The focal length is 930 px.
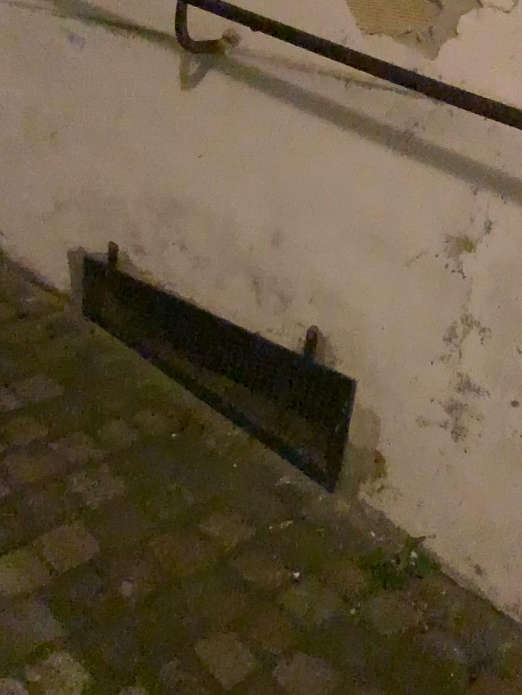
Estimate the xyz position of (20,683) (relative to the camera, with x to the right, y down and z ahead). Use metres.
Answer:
(-0.33, 0.46, 1.31)

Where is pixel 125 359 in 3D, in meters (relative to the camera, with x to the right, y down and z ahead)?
(-0.30, 0.03, 2.07)

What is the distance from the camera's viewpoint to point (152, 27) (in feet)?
5.89

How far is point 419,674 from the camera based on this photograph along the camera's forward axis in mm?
1438

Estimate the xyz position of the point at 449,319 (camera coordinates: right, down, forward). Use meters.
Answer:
(0.31, -0.04, 1.50)

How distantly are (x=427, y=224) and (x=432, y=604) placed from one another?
64cm

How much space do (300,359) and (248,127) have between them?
446 mm

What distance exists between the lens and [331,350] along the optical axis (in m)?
1.70

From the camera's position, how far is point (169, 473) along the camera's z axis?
5.76ft

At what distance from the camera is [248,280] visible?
1.79m

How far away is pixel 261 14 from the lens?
161cm

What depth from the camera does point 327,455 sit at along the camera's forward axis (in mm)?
1909

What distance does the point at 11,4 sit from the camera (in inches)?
82.1

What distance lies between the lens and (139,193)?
6.39ft

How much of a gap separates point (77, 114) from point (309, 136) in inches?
25.8

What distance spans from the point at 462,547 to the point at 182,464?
0.54m
